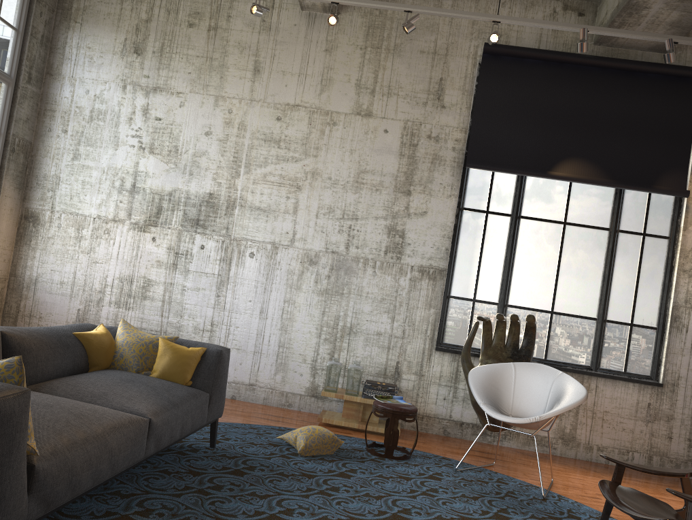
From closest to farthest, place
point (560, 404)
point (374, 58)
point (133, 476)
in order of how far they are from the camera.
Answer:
1. point (133, 476)
2. point (560, 404)
3. point (374, 58)

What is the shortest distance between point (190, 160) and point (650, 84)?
17.6 feet

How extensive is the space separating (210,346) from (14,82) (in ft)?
14.9

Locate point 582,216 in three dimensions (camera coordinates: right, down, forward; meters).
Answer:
(2.71, -0.50, 6.94)

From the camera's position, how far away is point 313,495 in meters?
4.02

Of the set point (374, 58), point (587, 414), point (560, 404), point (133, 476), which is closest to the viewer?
point (133, 476)

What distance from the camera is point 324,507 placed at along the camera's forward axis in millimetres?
3818

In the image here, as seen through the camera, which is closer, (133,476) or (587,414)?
(133,476)

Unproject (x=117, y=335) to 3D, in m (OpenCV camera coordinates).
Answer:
(-1.71, 0.57, 4.50)

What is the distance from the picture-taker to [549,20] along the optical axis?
7.04 m

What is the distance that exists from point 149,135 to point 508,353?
4.86 meters

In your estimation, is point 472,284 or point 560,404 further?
point 472,284

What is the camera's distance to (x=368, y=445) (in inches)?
220

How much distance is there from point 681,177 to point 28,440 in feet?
22.4

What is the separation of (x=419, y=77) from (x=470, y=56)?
2.08 feet

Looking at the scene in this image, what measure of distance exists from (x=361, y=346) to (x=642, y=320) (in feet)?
10.5

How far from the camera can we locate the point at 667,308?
266 inches

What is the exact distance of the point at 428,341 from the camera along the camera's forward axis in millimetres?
6851

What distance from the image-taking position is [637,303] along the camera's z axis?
22.4ft

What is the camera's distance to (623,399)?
6.64 m

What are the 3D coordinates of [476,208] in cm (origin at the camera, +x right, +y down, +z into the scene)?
(152, -60, 704)

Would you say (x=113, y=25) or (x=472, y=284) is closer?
(x=472, y=284)

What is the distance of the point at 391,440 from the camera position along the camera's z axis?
5.74m
